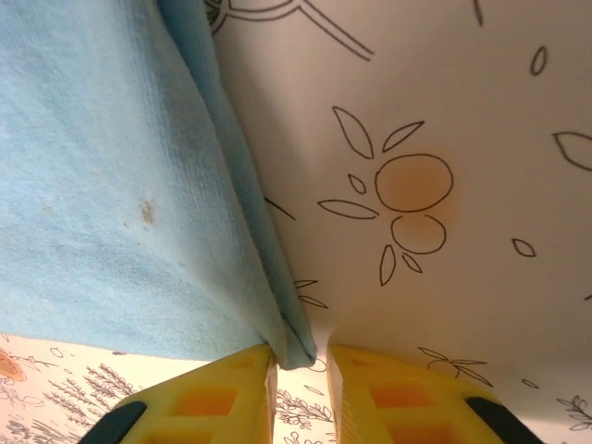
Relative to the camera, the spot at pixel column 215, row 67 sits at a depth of 6.1 centimetres.
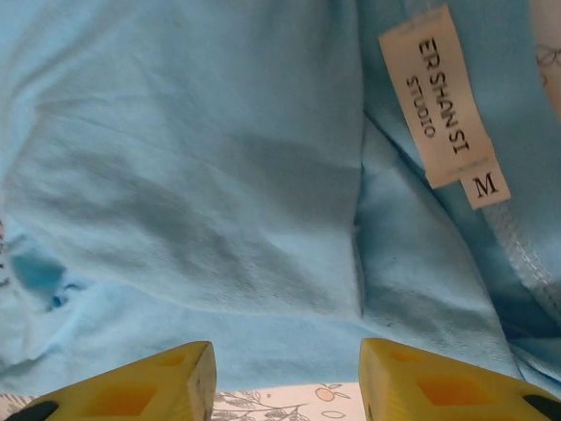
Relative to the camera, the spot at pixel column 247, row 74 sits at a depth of 10.4 centimetres.
